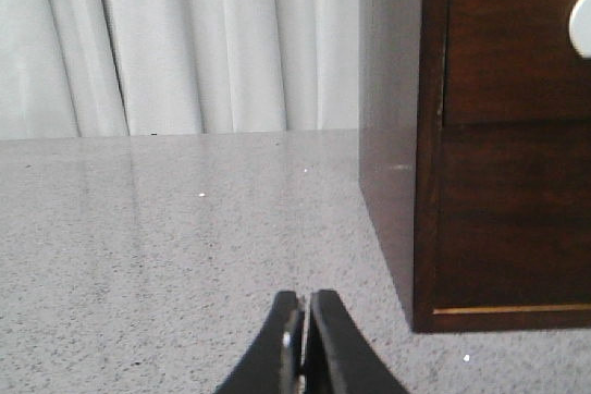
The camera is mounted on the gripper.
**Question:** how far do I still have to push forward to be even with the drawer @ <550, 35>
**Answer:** 16.1 cm ahead.

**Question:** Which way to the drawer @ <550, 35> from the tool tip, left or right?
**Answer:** From what I can see, right.

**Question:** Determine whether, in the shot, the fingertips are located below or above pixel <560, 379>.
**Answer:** The fingertips appear above pixel <560, 379> in the shot.

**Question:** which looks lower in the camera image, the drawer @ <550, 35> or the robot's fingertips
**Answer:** The robot's fingertips are lower in the camera image.

